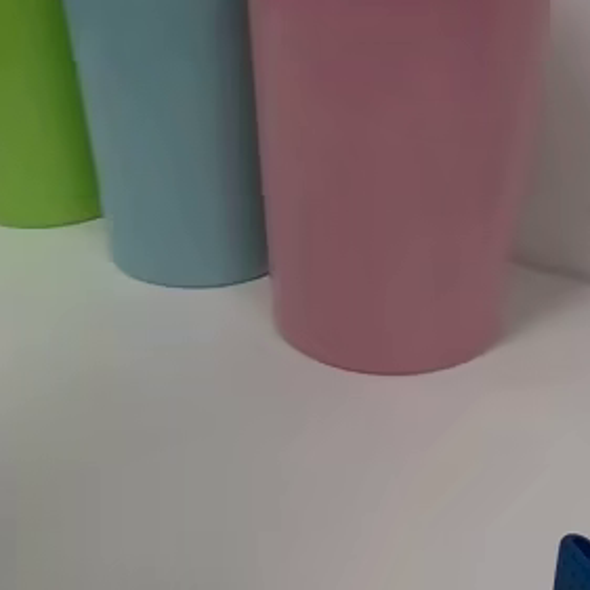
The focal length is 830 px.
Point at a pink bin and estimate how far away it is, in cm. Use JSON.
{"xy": [397, 108], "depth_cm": 39.6}
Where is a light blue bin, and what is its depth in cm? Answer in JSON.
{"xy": [158, 38], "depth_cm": 48.3}
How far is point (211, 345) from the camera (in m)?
0.521
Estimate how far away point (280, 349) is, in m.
0.512
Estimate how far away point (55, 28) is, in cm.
58.9
